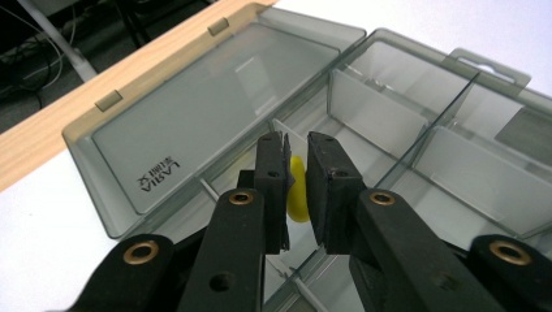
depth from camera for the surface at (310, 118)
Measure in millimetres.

197

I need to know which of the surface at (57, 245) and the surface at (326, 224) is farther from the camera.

surface at (57, 245)

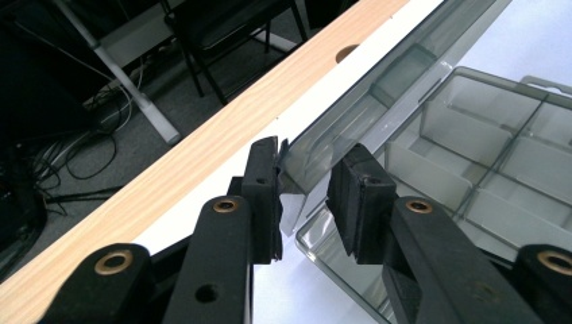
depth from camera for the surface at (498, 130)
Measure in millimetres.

196

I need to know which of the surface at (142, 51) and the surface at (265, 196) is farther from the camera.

surface at (142, 51)

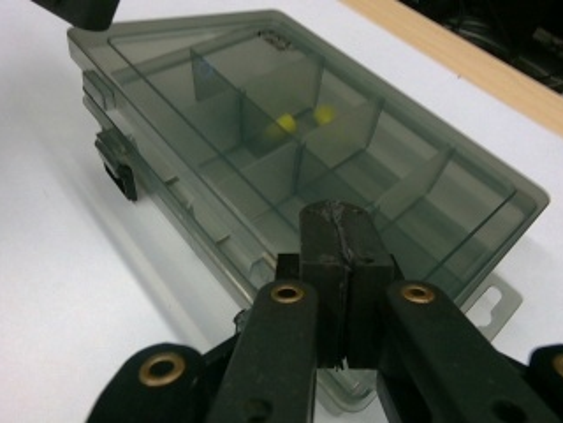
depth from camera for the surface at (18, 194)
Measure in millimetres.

204

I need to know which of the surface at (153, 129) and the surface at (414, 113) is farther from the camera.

surface at (414, 113)

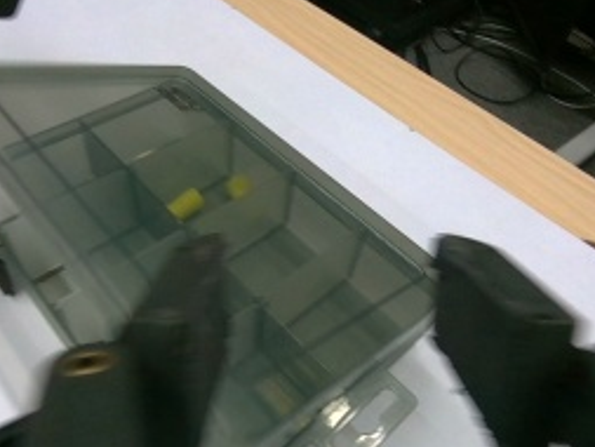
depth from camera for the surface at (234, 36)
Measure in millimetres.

418

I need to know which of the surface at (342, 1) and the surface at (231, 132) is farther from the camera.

surface at (342, 1)

